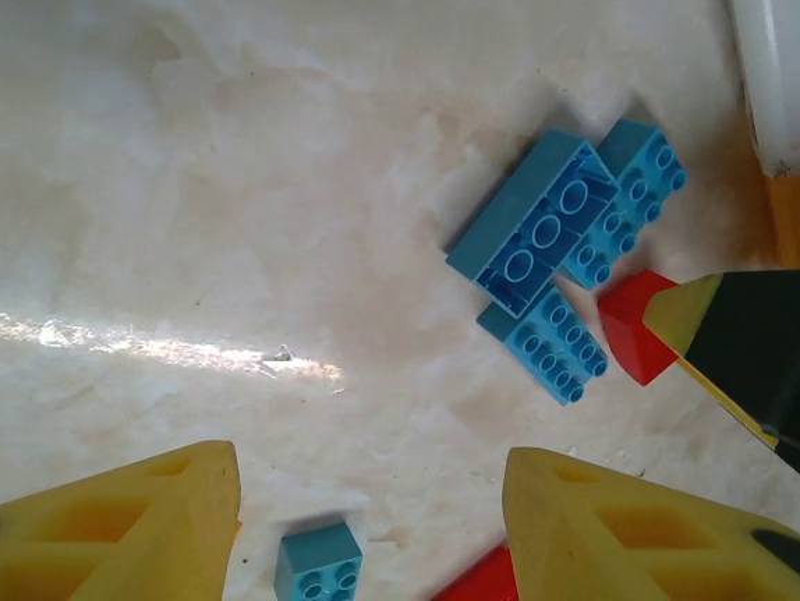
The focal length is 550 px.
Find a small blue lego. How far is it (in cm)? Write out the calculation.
Location: (319, 564)
Endpoints: (278, 557), (361, 557)
Span in the image = 361 - 278 = 83 px
True span: about 3.6 cm
Depth = focal length * true span / span in the image = 550 * 3.6 / 83 = 23.9 cm
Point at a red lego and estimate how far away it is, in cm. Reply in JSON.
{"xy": [482, 580], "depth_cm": 30.9}
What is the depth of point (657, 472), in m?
0.37
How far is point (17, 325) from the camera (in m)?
0.16
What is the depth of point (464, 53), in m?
0.18
